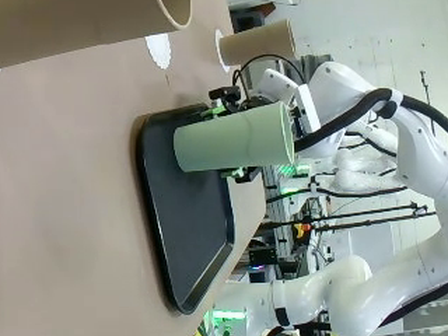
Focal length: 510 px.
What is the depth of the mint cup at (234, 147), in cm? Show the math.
Physical size ≈ 7.2 cm
Endpoints: (229, 115), (237, 167)
Apparent size = √((237 − 229)² + (167 − 115)²) = 53 px
Depth = focal length × physical size / apparent size = 510 × 7.2 / 53 = 69.3 cm
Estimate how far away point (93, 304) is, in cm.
46.3
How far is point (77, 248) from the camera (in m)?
0.452
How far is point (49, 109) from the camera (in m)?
0.433
